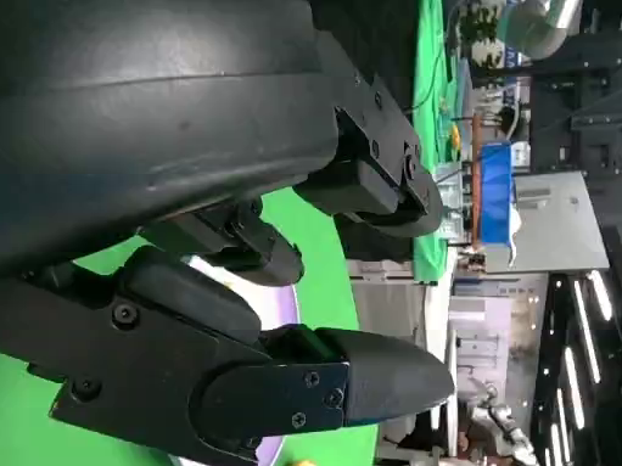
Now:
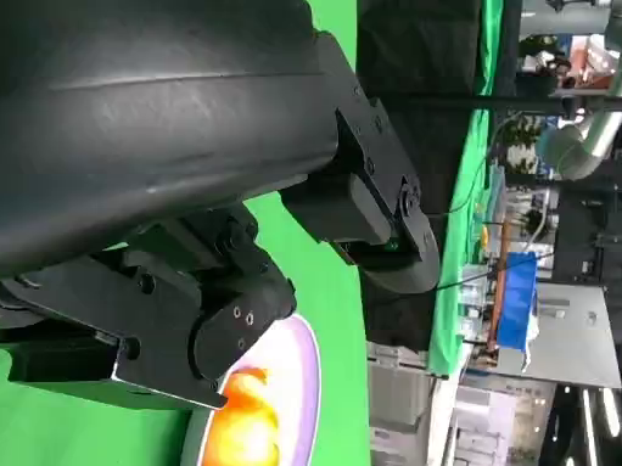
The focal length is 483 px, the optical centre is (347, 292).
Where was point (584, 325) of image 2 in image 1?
[567, 211]
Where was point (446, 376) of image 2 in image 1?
[434, 282]
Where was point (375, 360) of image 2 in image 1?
[362, 278]
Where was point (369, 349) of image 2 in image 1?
[353, 269]
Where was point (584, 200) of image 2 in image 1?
[555, 83]
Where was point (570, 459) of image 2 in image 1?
[567, 348]
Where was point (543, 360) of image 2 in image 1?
[529, 252]
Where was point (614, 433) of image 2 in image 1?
[607, 317]
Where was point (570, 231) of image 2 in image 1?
[543, 118]
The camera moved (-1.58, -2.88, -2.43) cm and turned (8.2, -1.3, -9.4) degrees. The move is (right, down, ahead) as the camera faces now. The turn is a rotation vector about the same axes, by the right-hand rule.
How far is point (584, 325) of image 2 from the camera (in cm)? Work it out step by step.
Match in image 1: (567, 211)
Lens distortion: small
With the camera's turn undone = (567, 211) rotated by (-8.2, 1.3, 9.4) degrees = (583, 318)
Parallax in y = 318 - 325 = -7 px, too small to triangulate
Depth ≈ 160.7 cm
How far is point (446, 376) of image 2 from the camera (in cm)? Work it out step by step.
Match in image 1: (434, 282)
Lens distortion: small
With the camera's turn undone = (434, 282) rotated by (-8.2, 1.3, 9.4) degrees = (441, 367)
Parallax in y = 367 - 376 = -9 px, too small to triangulate
Depth ≈ 121.2 cm
